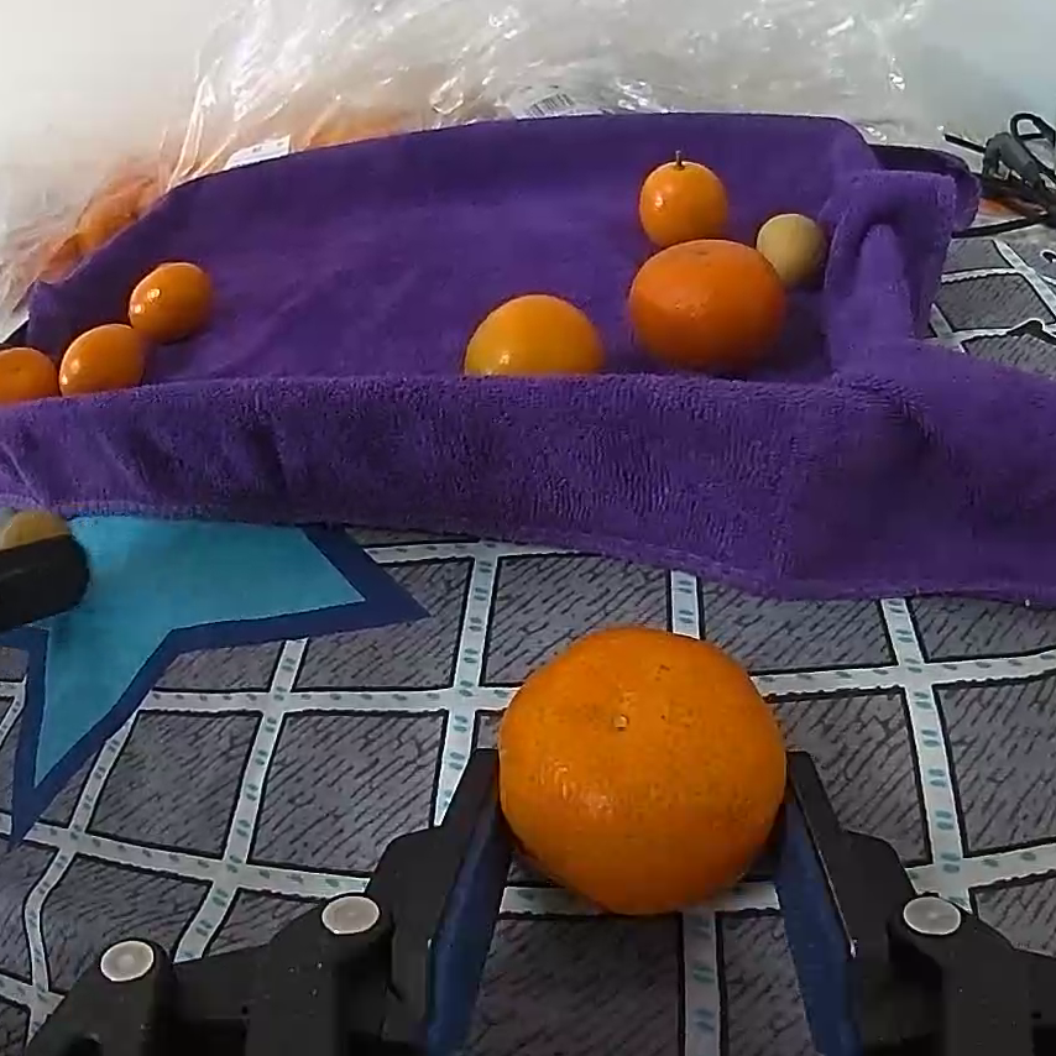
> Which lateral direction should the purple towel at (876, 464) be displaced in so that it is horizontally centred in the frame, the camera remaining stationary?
Left
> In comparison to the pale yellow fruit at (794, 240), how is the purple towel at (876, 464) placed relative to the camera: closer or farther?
Closer
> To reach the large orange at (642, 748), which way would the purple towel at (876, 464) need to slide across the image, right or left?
Left
